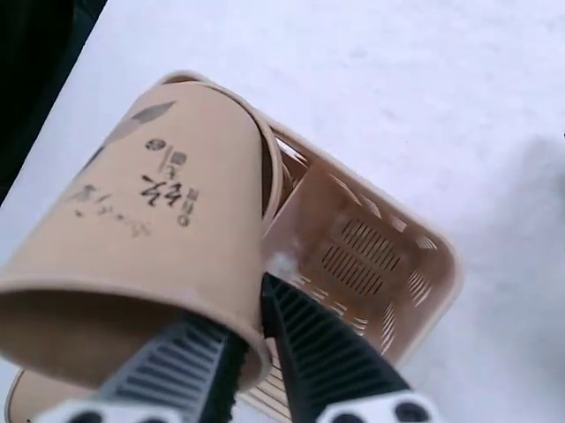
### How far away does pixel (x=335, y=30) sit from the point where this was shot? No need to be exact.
About 0.32 meters

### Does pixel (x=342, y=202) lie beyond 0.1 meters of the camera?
Yes

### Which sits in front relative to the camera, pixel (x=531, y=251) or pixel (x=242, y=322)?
Pixel (x=242, y=322)

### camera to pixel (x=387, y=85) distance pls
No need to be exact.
About 0.30 meters

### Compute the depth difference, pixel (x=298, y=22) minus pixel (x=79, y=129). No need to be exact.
About -0.06 meters

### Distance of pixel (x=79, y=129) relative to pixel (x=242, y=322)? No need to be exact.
About 0.36 meters

